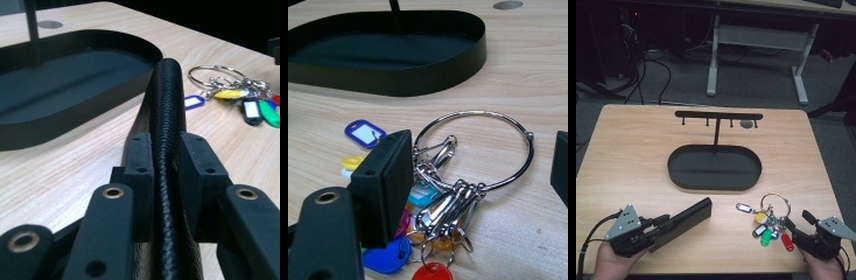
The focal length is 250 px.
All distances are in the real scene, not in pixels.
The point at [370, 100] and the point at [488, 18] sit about 0.238 m from each other.
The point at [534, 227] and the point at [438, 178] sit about 0.063 m from each other.
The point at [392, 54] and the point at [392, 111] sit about 0.126 m from each other.
